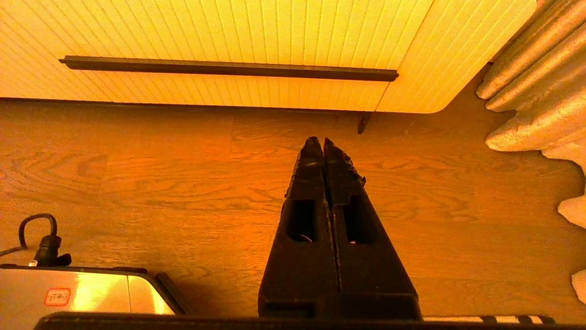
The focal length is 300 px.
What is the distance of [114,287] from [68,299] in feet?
0.207

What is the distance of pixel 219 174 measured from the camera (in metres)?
0.725

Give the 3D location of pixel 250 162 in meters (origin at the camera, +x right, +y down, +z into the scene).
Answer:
(-0.110, -0.010, 0.733)

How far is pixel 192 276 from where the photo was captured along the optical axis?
2.089ft

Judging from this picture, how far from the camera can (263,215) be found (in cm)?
68.8

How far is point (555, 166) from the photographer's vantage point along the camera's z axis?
2.380ft

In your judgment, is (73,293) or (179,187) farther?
(179,187)

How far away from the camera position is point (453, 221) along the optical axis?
0.674 metres

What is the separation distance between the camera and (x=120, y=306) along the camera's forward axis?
1.324 ft

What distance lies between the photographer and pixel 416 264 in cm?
63.7

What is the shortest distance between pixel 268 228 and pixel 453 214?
0.430 meters

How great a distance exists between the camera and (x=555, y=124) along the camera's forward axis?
612mm

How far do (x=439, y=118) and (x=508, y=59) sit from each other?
0.193 metres

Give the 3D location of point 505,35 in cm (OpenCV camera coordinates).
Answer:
(31.1, -19.3, 42.9)

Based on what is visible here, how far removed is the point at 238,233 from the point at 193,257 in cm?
11.0

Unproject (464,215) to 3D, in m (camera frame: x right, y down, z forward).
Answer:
(0.394, 0.113, 0.678)

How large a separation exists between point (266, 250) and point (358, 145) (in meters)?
0.340

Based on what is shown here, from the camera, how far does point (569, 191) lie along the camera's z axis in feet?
2.293

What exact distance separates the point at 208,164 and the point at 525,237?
2.490ft

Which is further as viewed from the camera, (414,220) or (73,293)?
(414,220)
